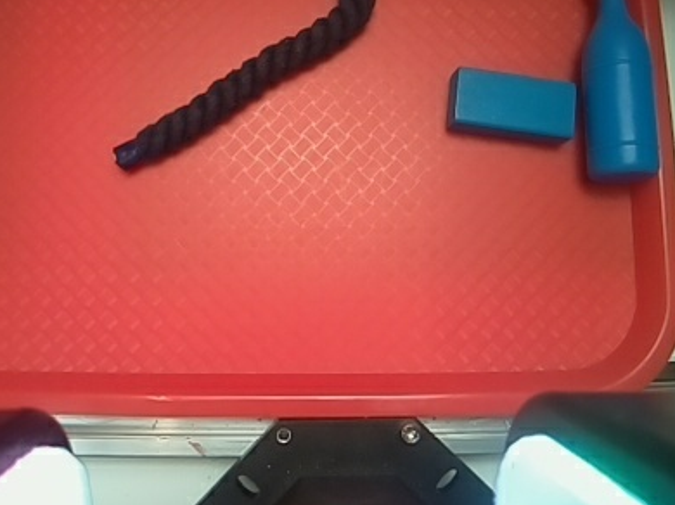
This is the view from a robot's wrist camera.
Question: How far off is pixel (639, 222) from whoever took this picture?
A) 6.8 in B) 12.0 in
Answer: B

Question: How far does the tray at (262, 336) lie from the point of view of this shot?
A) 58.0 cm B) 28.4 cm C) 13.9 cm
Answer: B

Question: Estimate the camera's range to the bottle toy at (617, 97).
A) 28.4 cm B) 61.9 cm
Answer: A

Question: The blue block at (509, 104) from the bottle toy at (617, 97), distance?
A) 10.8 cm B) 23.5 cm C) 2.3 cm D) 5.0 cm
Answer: D

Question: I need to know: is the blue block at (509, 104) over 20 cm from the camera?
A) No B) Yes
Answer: B

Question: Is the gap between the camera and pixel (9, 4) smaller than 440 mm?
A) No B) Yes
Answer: B

